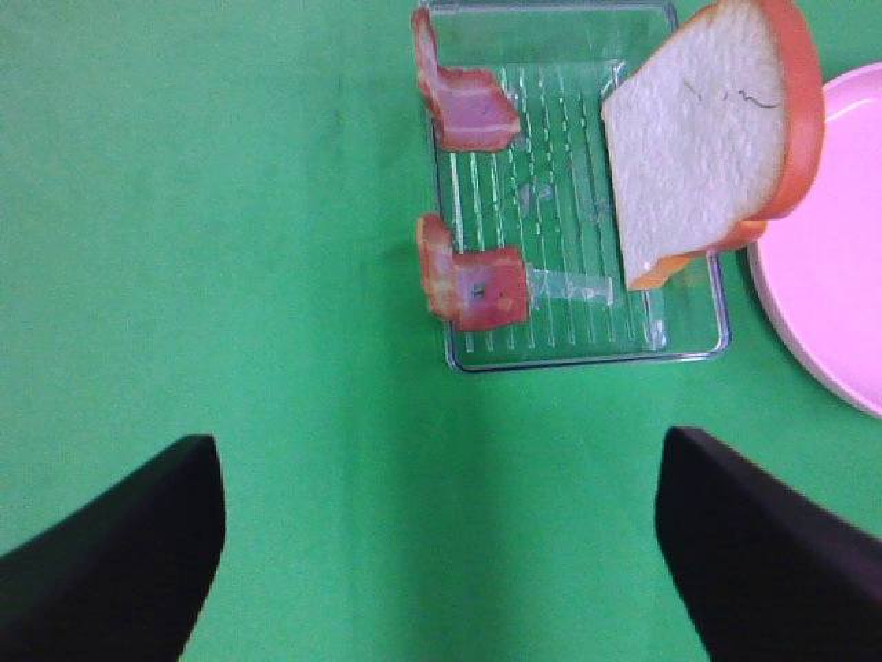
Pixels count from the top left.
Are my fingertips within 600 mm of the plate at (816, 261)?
Yes
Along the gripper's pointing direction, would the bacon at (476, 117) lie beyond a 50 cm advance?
No
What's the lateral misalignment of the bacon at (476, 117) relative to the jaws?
Right: 2.5 cm
